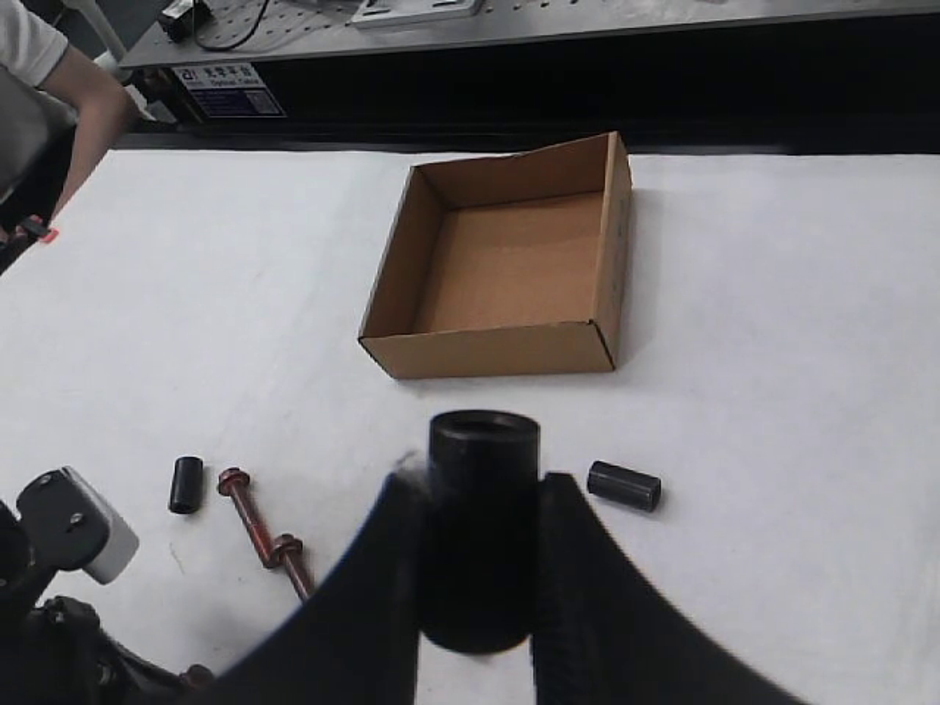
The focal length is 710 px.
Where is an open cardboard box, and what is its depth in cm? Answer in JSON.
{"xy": [507, 345], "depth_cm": 40.3}
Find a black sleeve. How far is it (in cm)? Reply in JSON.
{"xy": [483, 530], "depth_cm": 10.5}
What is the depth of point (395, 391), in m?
0.459
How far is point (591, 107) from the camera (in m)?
0.552
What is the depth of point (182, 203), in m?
0.675
